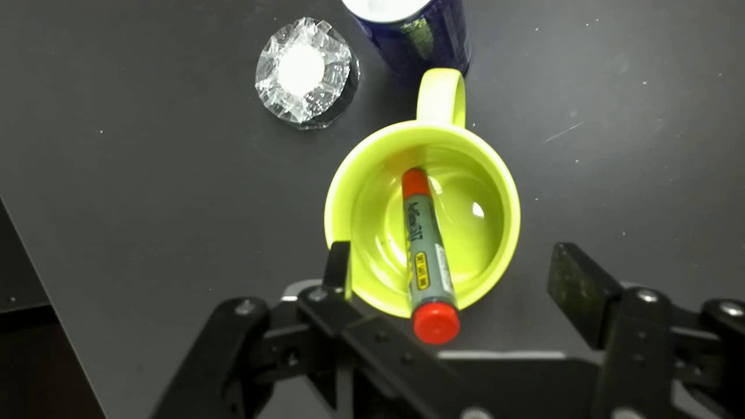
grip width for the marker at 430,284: 16 mm
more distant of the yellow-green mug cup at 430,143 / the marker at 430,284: the yellow-green mug cup
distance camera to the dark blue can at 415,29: 194 mm
